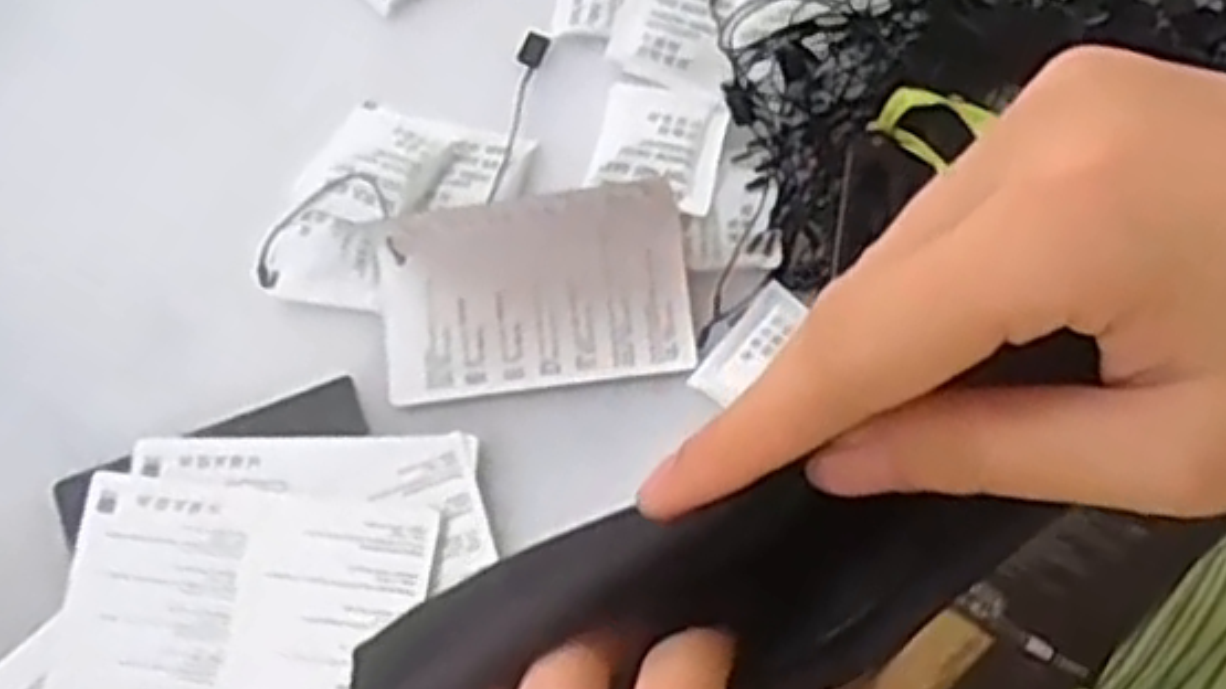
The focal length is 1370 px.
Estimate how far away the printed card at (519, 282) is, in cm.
40.5
